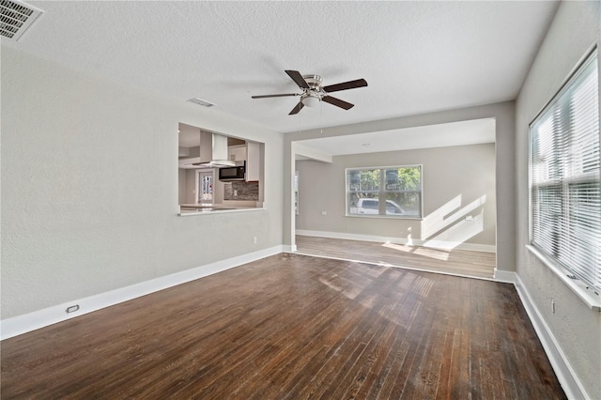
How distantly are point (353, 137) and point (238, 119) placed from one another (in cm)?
233

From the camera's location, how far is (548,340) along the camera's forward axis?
2.20m

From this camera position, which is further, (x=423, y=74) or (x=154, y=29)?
(x=423, y=74)

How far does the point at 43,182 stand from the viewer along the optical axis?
8.88 ft

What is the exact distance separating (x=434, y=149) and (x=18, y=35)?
23.9 feet

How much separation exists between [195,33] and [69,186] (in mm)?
2093

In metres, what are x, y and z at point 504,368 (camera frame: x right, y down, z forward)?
(1.51, 1.25, 2.01)

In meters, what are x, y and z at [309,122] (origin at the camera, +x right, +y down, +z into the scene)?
(0.17, -1.48, 5.18)

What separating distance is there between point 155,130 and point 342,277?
3437mm

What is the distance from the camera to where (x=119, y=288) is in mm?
3287

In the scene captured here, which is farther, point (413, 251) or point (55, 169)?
point (413, 251)

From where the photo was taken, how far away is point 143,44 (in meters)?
2.52

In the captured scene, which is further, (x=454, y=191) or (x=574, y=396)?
(x=454, y=191)

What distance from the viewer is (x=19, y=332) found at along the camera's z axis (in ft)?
8.30

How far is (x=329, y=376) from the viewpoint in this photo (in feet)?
6.32

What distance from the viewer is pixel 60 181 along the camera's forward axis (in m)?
2.82

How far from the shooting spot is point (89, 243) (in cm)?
304

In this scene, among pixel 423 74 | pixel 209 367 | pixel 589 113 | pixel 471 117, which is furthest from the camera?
pixel 471 117

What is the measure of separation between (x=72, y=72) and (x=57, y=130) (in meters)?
0.67

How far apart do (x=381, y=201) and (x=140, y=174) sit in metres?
6.03

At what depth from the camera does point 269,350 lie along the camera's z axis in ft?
7.39

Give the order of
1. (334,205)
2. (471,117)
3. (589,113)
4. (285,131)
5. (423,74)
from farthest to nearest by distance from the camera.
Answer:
(334,205) → (285,131) → (471,117) → (423,74) → (589,113)

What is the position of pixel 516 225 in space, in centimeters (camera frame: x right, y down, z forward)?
(304, 36, 381)
